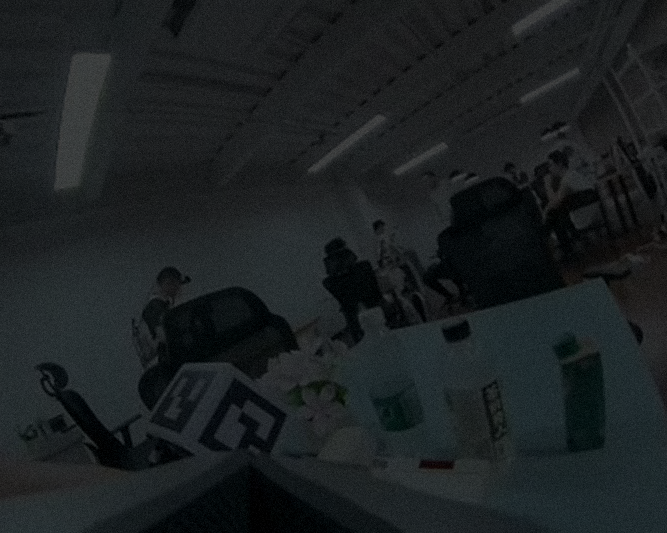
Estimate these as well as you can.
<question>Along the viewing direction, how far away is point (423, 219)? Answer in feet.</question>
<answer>18.2 feet</answer>
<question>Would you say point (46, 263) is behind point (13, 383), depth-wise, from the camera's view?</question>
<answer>yes</answer>
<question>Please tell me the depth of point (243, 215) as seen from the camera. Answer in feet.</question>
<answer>12.0 feet</answer>
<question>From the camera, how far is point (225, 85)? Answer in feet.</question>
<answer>8.3 feet</answer>
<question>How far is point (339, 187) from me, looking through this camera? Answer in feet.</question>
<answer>17.0 feet</answer>
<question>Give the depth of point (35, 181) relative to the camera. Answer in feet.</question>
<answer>6.4 feet</answer>
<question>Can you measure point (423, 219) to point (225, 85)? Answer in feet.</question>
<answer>13.2 feet</answer>
